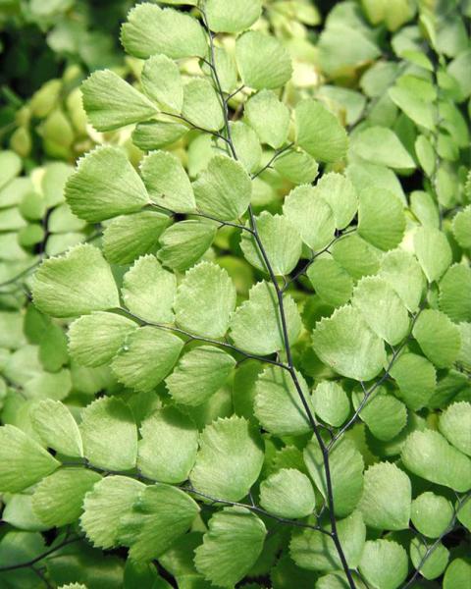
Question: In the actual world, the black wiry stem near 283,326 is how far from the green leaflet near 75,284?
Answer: About 4.0 cm

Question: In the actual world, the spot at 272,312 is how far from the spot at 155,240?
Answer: About 2.6 cm

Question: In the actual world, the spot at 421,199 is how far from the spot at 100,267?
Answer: About 8.3 cm

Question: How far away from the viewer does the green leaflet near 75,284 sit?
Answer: About 18.6 cm

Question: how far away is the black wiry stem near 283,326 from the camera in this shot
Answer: About 18.7 cm

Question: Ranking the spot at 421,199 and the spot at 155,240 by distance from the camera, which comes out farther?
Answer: The spot at 421,199

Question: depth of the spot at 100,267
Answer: About 18.9 cm

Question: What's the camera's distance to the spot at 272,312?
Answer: About 18.8 cm

